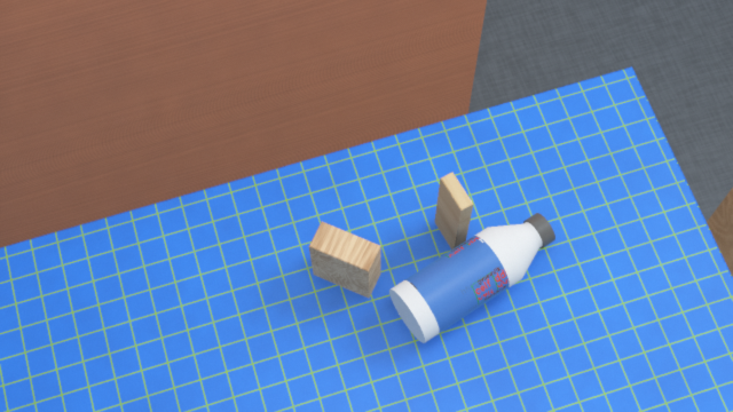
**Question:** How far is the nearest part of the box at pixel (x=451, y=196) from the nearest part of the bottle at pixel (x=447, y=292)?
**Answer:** Roughly 5 mm.

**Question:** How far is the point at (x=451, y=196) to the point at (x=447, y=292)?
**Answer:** Roughly 83 mm.

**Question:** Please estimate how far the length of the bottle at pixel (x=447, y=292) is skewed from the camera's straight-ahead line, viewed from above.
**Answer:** Roughly 58°.

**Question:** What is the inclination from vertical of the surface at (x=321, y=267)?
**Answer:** Roughly 0°.

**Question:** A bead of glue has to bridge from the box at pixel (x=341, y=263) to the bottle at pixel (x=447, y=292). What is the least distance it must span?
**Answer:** Roughly 17 mm.

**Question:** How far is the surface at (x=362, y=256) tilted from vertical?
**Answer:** Roughly 90°.

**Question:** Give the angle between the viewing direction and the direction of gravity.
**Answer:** Roughly 23°.

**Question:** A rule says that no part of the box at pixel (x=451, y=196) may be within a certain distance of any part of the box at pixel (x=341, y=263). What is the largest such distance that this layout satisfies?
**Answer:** Roughly 69 mm.

